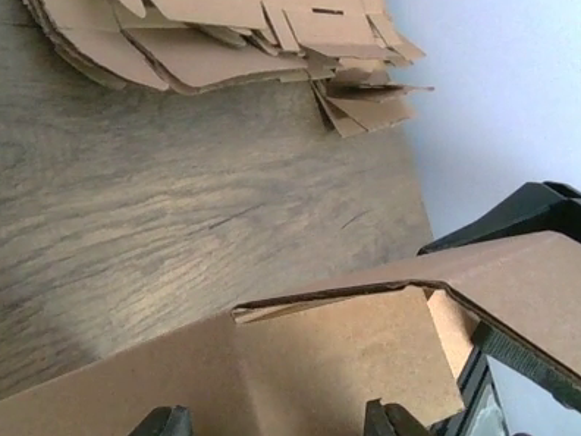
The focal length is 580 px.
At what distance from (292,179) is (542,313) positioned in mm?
379

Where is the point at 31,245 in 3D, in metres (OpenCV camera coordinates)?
(-0.131, 0.014, 0.285)

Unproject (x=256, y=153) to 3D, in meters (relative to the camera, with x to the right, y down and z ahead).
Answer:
(-0.028, -0.052, 0.468)

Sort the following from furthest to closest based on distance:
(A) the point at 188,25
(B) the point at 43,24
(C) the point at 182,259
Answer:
(A) the point at 188,25 > (C) the point at 182,259 > (B) the point at 43,24

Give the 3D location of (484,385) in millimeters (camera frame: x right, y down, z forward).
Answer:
(272, 234, 804)

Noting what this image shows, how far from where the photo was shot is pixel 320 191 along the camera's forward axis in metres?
0.54

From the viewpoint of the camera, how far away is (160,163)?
37.4 cm

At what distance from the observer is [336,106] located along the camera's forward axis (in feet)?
1.88

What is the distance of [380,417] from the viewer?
0.09 metres

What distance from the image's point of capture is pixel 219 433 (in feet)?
0.34

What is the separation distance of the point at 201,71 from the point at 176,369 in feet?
0.99

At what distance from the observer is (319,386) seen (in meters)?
0.11

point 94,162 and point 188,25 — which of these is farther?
point 188,25

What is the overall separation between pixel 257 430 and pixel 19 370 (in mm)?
209

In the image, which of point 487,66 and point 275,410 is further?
point 487,66

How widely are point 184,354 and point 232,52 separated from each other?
1.130 feet

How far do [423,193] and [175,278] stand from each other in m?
0.53

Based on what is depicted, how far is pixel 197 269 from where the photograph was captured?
0.38 meters

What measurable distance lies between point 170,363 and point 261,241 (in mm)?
336

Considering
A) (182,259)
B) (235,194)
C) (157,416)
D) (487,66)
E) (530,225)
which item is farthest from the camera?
(487,66)

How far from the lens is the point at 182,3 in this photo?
1.246 ft

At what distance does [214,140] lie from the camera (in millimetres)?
427

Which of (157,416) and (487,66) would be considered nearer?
(157,416)
